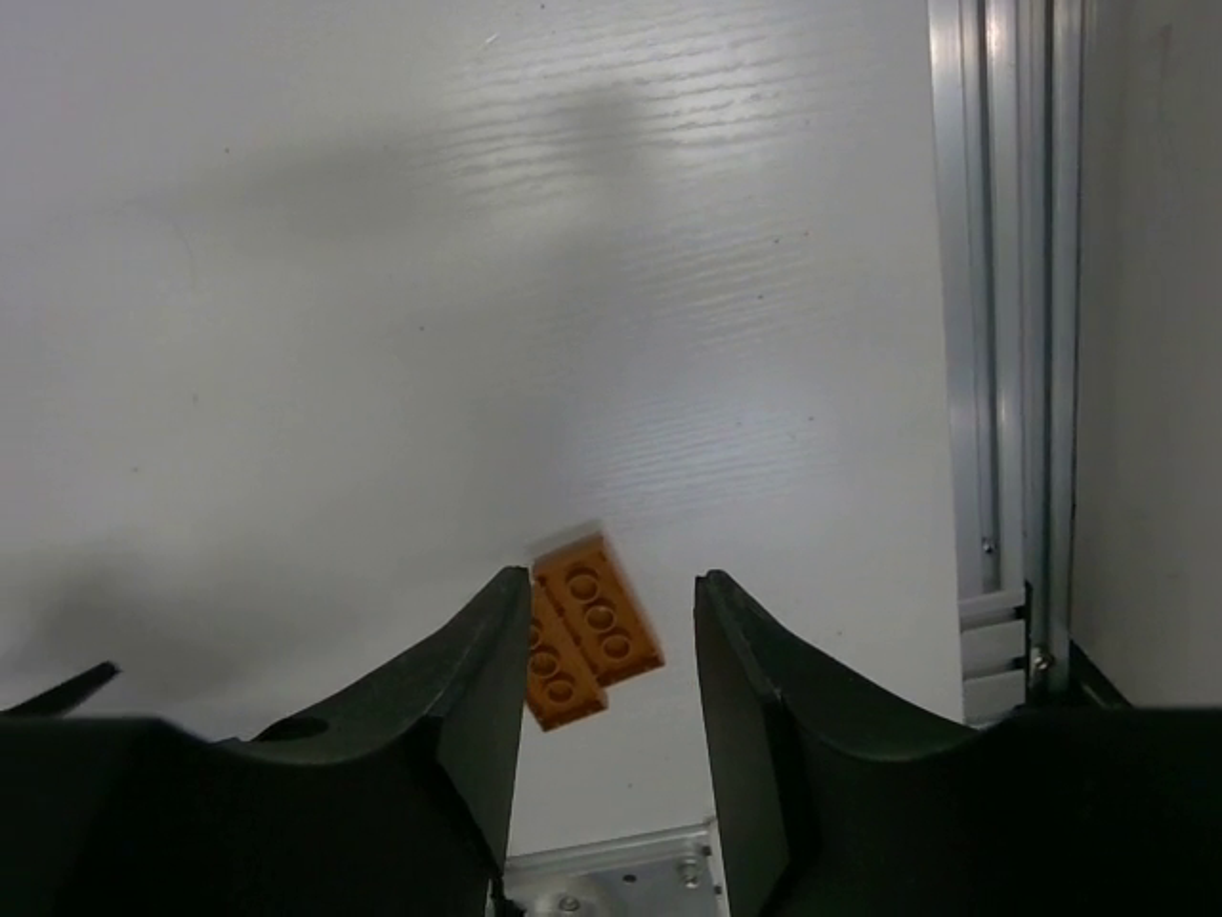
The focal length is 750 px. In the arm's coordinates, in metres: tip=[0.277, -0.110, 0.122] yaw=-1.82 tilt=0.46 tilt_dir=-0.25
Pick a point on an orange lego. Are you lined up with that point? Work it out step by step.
Orange lego: at (583, 581)
Going straight down, the gripper lands at: (613, 379)
Error right in the picture ≈ -0.014 m
Error up in the picture ≈ -0.084 m
Picture right, in the arm's axes = (cos(yaw), sin(yaw)) = (cos(-1.82), sin(-1.82)) = (-0.247, -0.969)
Picture up, in the arm's axes = (-sin(yaw), cos(yaw)) = (0.969, -0.247)
Move = error right × picture right + error up × picture up = -0.014 × (-0.247, -0.969) + (-0.084) × (0.969, -0.247) = (-0.078, 0.034) m
Target = tip + move = (0.277, -0.110) + (-0.078, 0.034) = (0.199, -0.076) m
Length of the move = √((-0.078)² + 0.034²) = 0.085 m
Lined up (within 0.02 m)? 0.085 ≥ 0.02, so no
